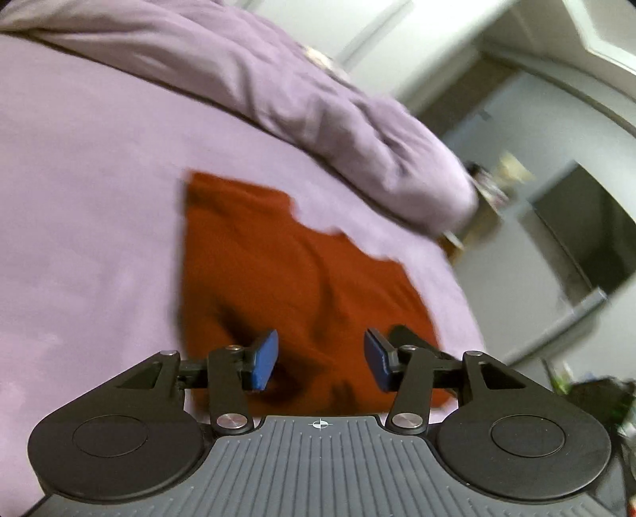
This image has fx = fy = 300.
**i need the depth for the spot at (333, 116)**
Roughly 53.5 cm from the viewpoint.

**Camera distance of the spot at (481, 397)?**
Somewhere near 6.4 cm.

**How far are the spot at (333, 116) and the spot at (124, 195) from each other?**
Just about 42.9 cm.

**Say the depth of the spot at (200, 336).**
It's roughly 19.3 cm from the lens.

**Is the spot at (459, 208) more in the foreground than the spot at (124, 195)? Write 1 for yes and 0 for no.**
0

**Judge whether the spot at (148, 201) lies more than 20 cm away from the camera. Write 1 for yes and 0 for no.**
1

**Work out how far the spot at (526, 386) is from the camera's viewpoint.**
6.5 cm or so.

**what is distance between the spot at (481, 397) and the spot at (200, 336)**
They're about 18.1 cm apart.

